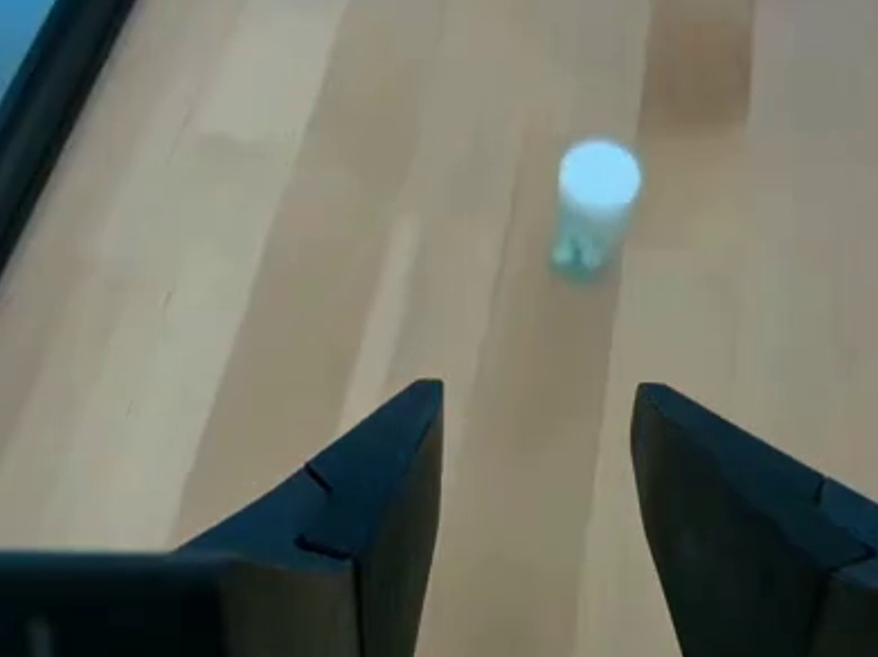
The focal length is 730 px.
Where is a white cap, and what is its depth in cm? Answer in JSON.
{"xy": [599, 178], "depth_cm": 23.8}
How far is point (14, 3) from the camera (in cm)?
149.8
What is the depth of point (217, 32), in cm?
33.6
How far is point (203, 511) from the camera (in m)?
0.254
